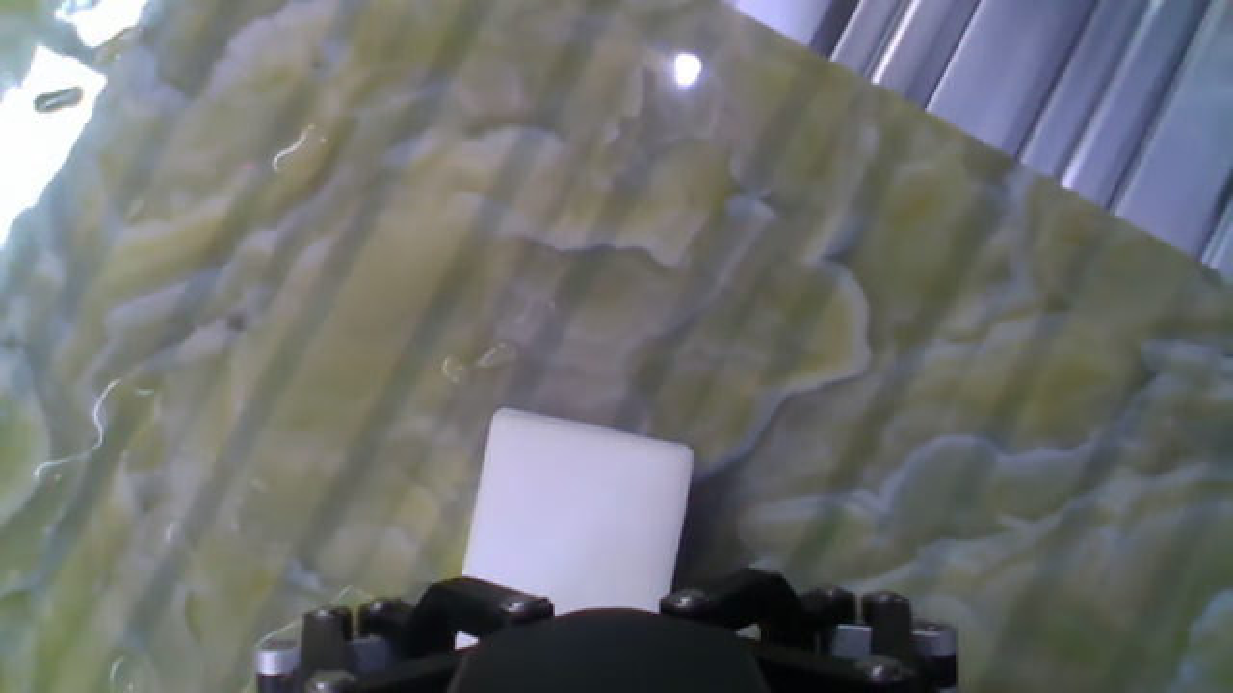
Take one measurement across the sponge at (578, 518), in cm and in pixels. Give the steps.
Physical size ≈ 6.8 cm
Opposite edges: (477, 498), (679, 538)
Apparent size = sqrt((679 - 477)^2 + (538 - 498)^2) = 206 px
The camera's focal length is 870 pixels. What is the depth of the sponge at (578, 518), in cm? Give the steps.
Depth = focal length * physical size / apparent size = 870 * 6.8 / 206 = 28.7 cm
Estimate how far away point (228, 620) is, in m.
0.312
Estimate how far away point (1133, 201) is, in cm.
32.3
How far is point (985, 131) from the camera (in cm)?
32.4
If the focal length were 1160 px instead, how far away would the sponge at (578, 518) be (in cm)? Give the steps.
Depth = focal length * physical size / apparent size = 1160 * 6.8 / 206 = 38.3 cm
